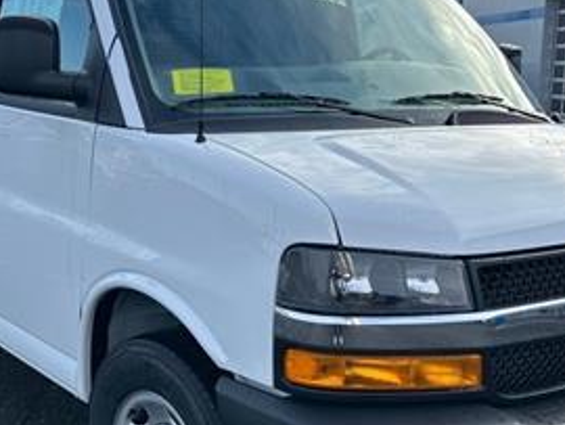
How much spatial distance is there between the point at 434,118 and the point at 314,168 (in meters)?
0.94

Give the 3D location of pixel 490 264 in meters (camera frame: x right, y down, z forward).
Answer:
(0.54, 0.14, 2.42)

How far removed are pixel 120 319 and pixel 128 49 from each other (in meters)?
0.89

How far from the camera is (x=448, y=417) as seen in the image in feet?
7.81

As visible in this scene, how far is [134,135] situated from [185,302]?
1.95ft

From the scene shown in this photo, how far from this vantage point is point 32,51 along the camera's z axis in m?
3.17

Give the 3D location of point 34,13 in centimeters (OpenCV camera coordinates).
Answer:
(-97, -77, 378)

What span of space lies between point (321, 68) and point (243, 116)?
0.51 meters

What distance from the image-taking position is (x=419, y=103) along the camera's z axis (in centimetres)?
350

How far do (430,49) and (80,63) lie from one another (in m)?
1.45

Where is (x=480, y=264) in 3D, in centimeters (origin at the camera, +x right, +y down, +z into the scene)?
(51, 13, 240)

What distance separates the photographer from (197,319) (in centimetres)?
269

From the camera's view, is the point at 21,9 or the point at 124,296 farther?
the point at 21,9

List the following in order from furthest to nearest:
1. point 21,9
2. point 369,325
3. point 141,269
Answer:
point 21,9 > point 141,269 > point 369,325

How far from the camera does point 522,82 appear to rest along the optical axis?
165 inches

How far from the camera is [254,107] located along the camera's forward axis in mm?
3140

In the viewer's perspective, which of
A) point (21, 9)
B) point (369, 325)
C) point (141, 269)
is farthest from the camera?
point (21, 9)

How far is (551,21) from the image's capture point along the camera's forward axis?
30563 millimetres

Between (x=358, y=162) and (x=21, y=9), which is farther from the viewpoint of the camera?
(x=21, y=9)

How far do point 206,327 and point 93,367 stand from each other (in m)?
0.87

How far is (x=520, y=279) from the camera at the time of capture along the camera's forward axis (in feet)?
8.14

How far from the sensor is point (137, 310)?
3.10 metres

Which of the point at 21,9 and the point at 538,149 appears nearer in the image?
the point at 538,149
